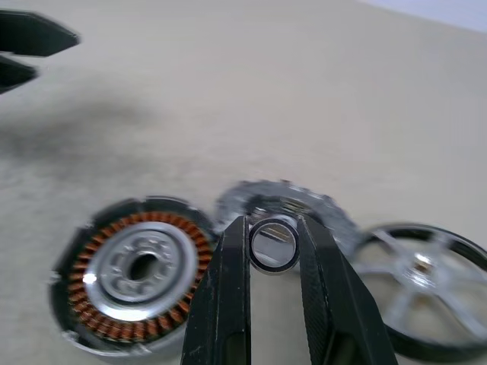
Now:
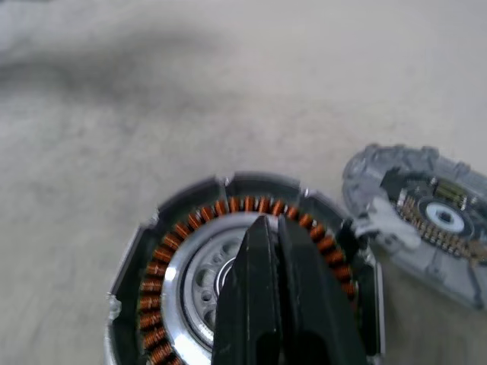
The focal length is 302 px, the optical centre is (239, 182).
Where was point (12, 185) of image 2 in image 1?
out of view
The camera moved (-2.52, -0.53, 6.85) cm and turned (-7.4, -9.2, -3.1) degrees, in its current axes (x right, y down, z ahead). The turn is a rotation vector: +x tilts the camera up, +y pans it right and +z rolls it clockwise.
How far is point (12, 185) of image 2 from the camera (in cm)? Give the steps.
Match in image 1: out of view, so can't triangulate
Estimated depth ≈ 15.7 cm
